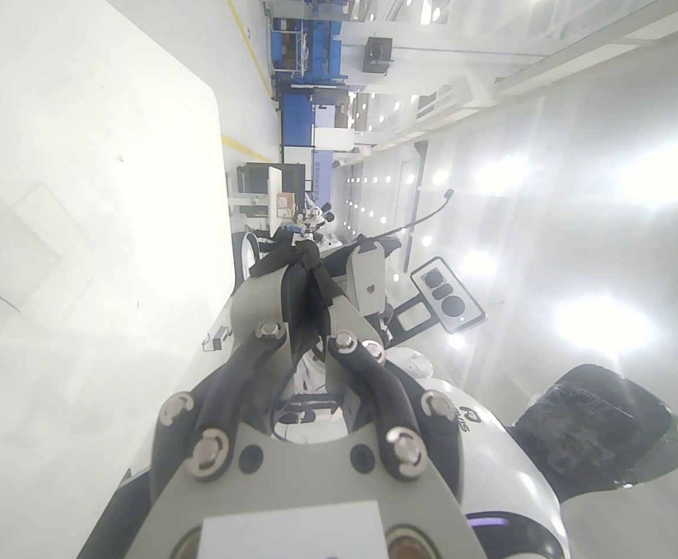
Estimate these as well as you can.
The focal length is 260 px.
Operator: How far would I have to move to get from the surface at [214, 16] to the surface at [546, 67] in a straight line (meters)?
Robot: 4.59
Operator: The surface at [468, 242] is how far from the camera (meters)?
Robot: 5.27
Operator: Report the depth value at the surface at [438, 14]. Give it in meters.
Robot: 4.81
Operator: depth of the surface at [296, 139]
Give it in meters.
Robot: 5.67
